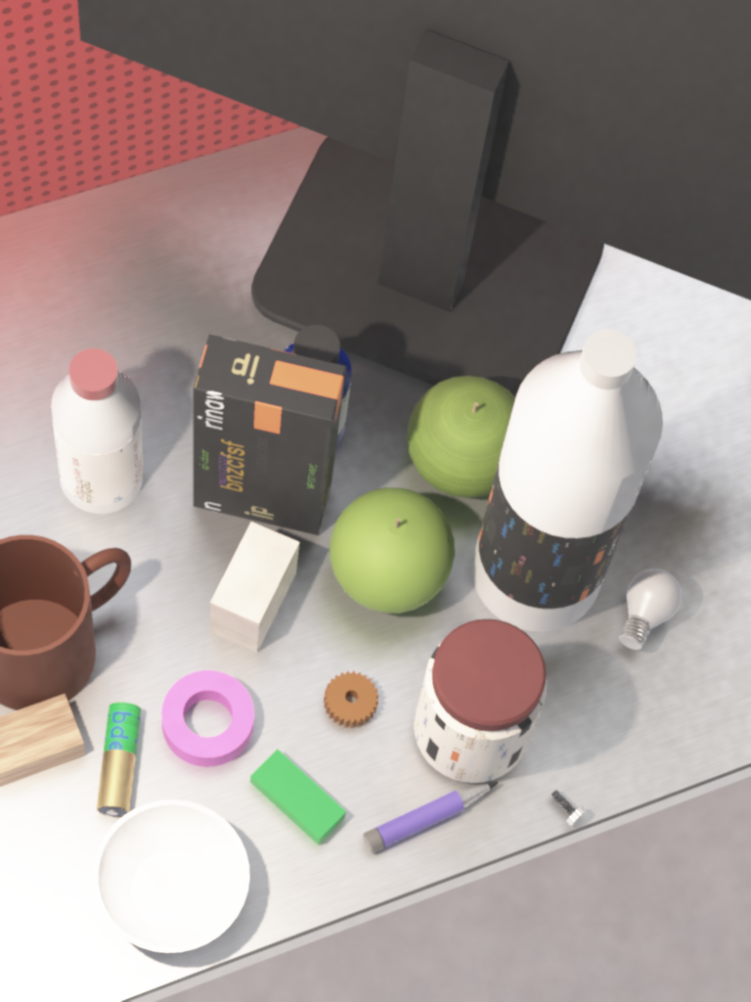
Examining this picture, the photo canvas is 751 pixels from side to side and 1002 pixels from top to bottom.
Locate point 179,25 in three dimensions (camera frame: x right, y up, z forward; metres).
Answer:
(-0.128, 0.309, 1.552)

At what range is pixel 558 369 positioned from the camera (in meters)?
1.370

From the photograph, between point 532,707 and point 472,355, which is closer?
point 532,707

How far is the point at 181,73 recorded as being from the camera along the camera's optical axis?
5.248 feet

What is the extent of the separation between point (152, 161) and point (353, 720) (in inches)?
22.60

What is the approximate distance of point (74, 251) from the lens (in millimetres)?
1688

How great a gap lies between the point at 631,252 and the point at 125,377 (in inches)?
13.50

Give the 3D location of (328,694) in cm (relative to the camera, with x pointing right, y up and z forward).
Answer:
(-3.1, -12.6, 155.0)

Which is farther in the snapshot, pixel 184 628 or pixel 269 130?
pixel 269 130

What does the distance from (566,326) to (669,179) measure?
214 millimetres

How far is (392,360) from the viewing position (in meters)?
1.658

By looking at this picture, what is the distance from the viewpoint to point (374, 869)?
4.971 ft

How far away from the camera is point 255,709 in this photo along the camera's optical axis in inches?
61.19

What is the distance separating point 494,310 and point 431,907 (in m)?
0.705

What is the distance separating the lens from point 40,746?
59.33 inches

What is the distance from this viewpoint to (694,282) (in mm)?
1713

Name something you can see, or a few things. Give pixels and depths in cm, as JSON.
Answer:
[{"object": "bulb", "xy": [649, 605], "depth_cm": 157.1}, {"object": "jar", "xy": [480, 701], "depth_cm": 144.9}]

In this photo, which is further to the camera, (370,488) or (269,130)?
(269,130)
